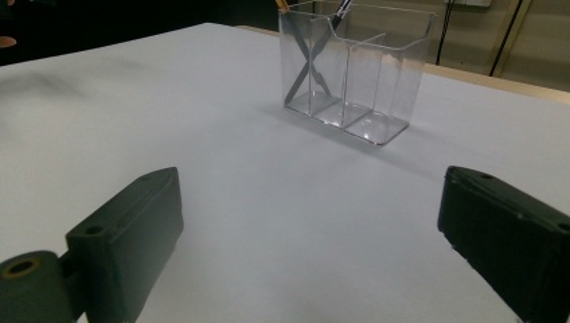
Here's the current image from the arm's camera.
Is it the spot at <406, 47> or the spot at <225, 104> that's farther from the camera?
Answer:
The spot at <225, 104>.
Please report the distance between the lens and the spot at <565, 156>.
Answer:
Roughly 23.7 cm.
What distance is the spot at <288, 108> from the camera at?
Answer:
Roughly 32.5 cm.
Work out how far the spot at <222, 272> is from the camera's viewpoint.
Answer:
Roughly 16.4 cm.
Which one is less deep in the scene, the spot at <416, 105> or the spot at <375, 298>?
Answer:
The spot at <375, 298>.
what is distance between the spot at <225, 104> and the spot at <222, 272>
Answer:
Roughly 22.0 cm.
